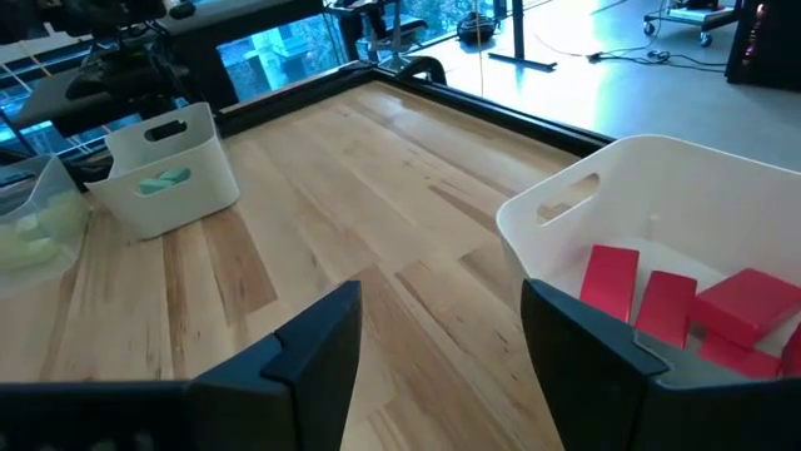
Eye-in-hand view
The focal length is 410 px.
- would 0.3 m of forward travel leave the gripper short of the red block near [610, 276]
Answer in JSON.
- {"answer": false}
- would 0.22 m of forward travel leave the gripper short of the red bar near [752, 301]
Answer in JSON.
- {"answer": false}
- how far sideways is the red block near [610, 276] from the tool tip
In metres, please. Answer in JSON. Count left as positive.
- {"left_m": -0.119}
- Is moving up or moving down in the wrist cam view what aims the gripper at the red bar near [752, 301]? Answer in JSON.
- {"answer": "down"}
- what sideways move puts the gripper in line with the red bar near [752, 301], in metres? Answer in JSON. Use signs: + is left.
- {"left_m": -0.174}
